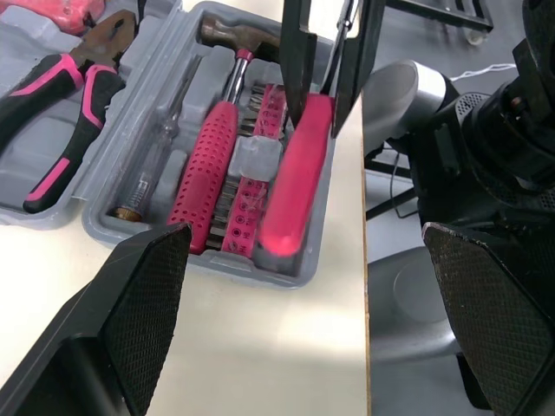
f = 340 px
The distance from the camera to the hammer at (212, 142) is 19.8 cm.
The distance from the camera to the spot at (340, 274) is 19.5 cm.
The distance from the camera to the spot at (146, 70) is 21.4 cm.
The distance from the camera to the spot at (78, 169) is 17.8 cm.
